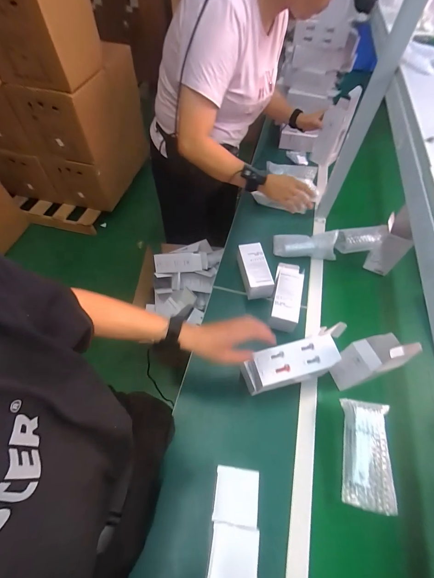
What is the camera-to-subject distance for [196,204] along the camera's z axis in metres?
0.972

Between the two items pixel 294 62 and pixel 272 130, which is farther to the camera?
pixel 272 130

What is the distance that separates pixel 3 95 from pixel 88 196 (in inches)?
24.09

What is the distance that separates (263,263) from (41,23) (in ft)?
4.690

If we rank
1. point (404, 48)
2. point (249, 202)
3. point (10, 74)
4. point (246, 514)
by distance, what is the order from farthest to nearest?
point (10, 74) → point (249, 202) → point (404, 48) → point (246, 514)

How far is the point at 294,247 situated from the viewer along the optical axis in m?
0.873

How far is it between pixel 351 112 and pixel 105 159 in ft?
4.765

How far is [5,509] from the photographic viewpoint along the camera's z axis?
0.217m

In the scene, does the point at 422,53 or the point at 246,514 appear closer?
the point at 246,514

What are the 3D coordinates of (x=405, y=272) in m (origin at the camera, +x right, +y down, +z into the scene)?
(0.593, -0.052, 0.822)

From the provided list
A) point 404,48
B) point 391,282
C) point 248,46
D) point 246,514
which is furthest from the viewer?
point 391,282

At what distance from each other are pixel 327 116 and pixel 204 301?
0.791 meters

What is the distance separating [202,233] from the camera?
106.1 cm

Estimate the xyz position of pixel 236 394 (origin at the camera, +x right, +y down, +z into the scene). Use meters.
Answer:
(0.060, 0.311, 0.769)

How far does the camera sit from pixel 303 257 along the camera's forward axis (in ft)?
2.936

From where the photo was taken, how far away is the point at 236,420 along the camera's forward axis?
734 mm

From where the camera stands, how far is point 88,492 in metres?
0.313

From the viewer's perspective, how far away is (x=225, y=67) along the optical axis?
2.057 feet

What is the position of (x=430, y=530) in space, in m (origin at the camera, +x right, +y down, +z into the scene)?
(0.553, 0.626, 0.671)

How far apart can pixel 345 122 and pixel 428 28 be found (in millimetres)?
339

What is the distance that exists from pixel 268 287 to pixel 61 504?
2.042 feet

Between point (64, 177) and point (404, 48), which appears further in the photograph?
point (64, 177)

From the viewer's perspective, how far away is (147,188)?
173.7 cm
